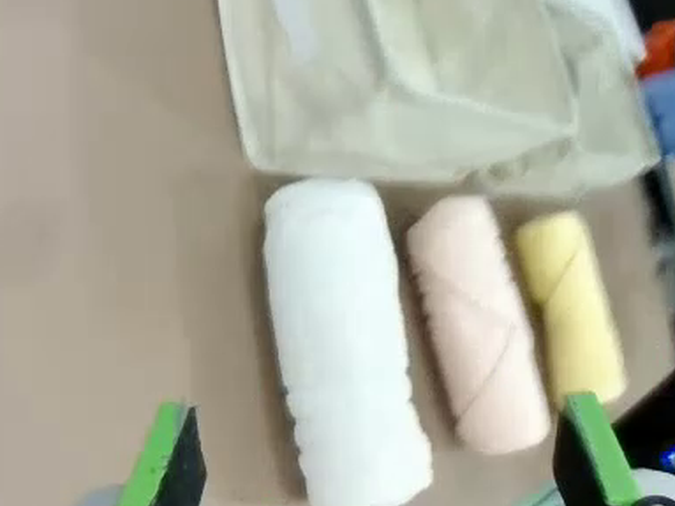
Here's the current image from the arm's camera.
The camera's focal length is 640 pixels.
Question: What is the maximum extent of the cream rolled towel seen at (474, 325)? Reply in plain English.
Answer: That's around 21.3 centimeters.

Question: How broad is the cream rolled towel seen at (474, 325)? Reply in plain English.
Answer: Approximately 8.3 centimeters.

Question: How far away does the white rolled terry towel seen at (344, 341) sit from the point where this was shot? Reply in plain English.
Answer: Looks like 37.4 centimeters.

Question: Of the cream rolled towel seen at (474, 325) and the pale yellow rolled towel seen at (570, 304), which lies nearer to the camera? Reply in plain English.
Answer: It looks like the cream rolled towel is nearer.

